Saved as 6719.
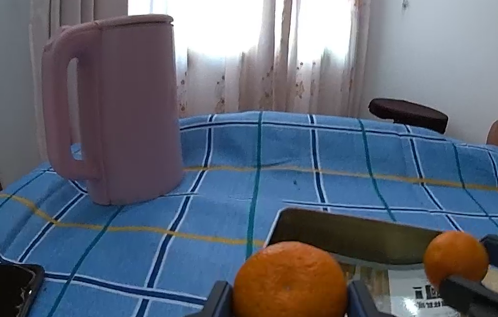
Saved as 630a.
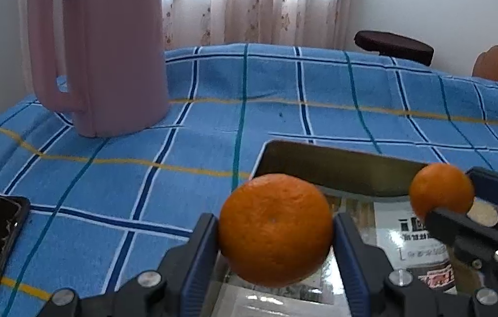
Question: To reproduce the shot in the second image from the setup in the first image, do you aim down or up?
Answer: Down

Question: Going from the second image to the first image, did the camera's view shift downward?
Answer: No

